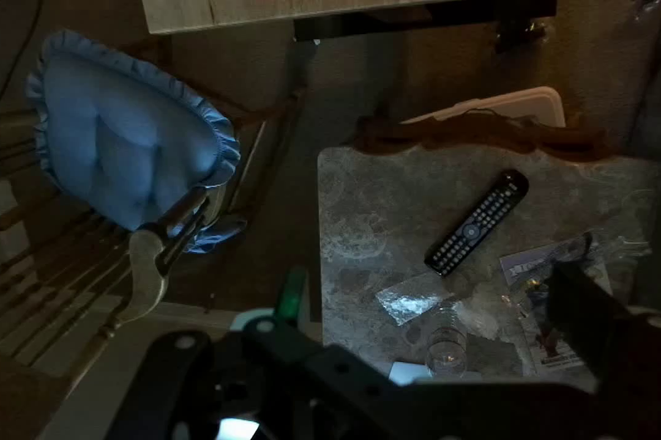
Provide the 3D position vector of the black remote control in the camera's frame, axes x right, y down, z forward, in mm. (168, 55, 761)
